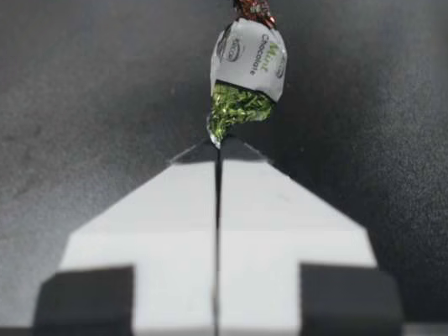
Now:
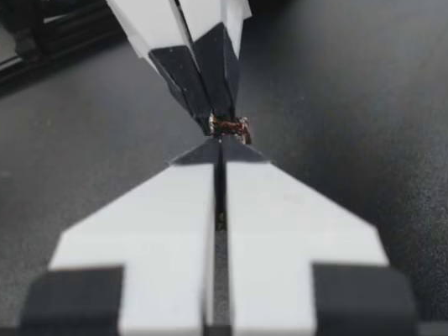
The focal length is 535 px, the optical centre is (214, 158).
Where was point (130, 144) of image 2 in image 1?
[100, 23]
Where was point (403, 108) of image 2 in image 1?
[384, 12]
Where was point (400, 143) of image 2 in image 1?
[377, 47]
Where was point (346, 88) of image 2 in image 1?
out of view
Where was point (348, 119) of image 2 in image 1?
[329, 18]
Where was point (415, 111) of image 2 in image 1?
[395, 16]
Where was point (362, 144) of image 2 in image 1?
[340, 45]
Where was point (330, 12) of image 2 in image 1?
out of view
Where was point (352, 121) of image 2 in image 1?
[333, 20]
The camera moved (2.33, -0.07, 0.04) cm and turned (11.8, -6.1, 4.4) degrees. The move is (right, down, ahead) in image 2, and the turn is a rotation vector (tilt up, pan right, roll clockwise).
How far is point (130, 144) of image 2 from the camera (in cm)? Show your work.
In image 1: (100, 23)
Lens distortion: small
With the camera's turn undone = (100, 23) rotated by (-11.8, 6.1, -4.4) degrees = (156, 144)
Disparity in x = 156 - 130 = 26 px
Pixels from centre = 156 - 214 = -58 px
Depth = (focal length * move right - pixels from centre * move ahead) / disparity = (535 * 2.33 - (-58) * 0.04) / 26 = (1246.55 - (-2.32)) / 26 = 1248.87 / 26 = 48.0 cm
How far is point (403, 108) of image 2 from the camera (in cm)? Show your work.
In image 1: (384, 12)
Lens distortion: small
With the camera's turn undone = (384, 12) rotated by (-11.8, 6.1, -4.4) degrees = (434, 108)
Disparity in x = 434 - 403 = 31 px
Pixels from centre = 434 - 214 = 220 px
Depth = (focal length * move right - pixels from centre * move ahead) / disparity = (535 * 2.33 - 220 * 0.04) / 31 = (1246.55 - 8.8) / 31 = 1237.75 / 31 = 39.9 cm
